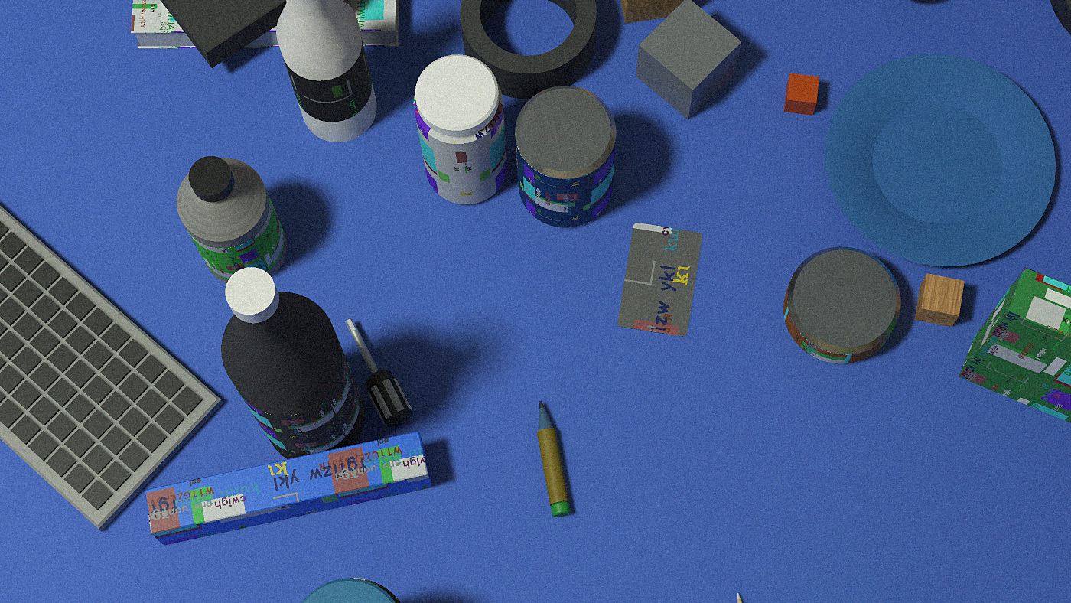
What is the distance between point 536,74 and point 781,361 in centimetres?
29.1

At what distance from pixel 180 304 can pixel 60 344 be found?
9.5 centimetres

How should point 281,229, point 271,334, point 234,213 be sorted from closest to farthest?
point 271,334, point 234,213, point 281,229

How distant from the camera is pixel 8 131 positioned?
4.786 ft

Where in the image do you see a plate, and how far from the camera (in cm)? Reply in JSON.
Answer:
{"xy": [939, 160], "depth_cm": 143.5}

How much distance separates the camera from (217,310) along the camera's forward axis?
1.409 m

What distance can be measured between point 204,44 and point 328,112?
4.50 inches

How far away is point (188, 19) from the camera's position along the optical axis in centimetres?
142.4

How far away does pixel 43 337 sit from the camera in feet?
4.550

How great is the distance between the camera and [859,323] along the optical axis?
1.362 meters

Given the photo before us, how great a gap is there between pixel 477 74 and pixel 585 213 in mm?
154

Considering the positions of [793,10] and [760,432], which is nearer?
[760,432]

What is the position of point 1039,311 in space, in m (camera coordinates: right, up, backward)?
(0.339, -0.006, -1.230)

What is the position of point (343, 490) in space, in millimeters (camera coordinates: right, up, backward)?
(-138, -136, -1317)

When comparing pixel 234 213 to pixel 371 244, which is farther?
pixel 371 244

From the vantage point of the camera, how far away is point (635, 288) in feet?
4.623

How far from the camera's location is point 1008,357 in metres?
1.305

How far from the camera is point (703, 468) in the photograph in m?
1.365
